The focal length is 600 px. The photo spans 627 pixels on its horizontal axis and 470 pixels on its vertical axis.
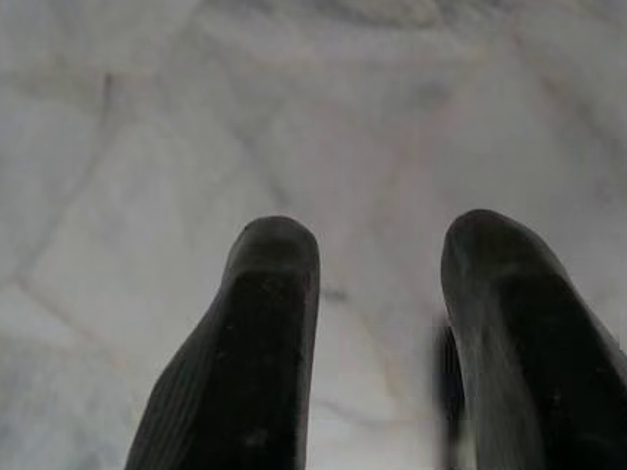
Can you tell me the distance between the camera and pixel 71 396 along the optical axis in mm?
723

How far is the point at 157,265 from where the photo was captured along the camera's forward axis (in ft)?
2.332

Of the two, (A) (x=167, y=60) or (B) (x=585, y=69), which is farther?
(A) (x=167, y=60)

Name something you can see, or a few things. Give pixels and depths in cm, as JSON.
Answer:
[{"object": "floor", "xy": [90, 78], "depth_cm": 77.4}]

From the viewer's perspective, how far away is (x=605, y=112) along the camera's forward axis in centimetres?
63.4

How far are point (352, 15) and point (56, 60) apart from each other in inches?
15.91

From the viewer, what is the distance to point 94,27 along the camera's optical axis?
790 mm

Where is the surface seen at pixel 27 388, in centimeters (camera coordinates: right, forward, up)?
(-33.9, 73.4, -18.2)

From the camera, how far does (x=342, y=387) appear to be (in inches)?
26.23

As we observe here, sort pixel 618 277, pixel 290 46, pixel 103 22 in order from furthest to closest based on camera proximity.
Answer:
pixel 103 22 → pixel 290 46 → pixel 618 277

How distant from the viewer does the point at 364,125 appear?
0.675 m

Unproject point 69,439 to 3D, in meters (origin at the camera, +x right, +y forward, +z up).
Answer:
(-0.284, 0.721, -0.239)

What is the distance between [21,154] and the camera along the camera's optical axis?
787 millimetres

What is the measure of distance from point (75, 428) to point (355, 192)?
427mm

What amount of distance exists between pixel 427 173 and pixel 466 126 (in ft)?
0.225

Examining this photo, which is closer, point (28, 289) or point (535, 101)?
point (535, 101)

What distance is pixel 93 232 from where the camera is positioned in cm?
73.3

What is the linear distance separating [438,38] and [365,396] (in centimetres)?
40.9
